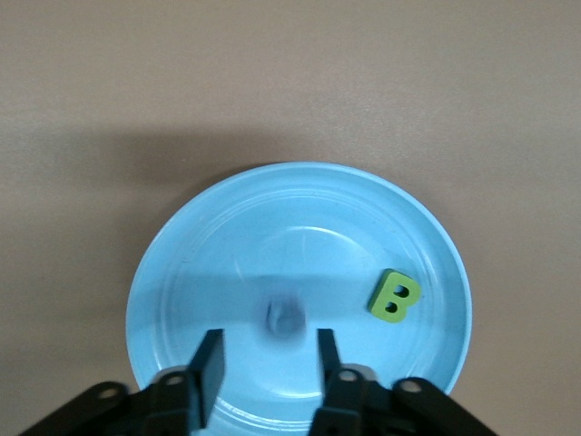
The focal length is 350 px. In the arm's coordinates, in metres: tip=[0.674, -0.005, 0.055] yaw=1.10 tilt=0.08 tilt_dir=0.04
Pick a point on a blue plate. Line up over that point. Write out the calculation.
Blue plate: at (227, 236)
Spot straight below the gripper: (270, 302)
Gap right in the image: about -0.024 m
Gap up in the image: about 0.043 m
Image right, in the arm's axes = (cos(yaw), sin(yaw)) = (cos(1.10), sin(1.10)) = (0.454, 0.891)
Image up, in the arm's axes = (-sin(yaw), cos(yaw)) = (-0.891, 0.454)
Move = gap right * image right + gap up * image up = -0.024 * (0.454, 0.891) + 0.043 * (-0.891, 0.454) = (-0.049, -0.002) m
Target = tip + move = (0.674, -0.005) + (-0.049, -0.002) = (0.625, -0.007) m
Length of the move = sqrt((-0.049)^2 + (-0.002)^2) = 0.049 m
Lined up to begin with (within 0.02 m)? 0.049 >= 0.02, so no
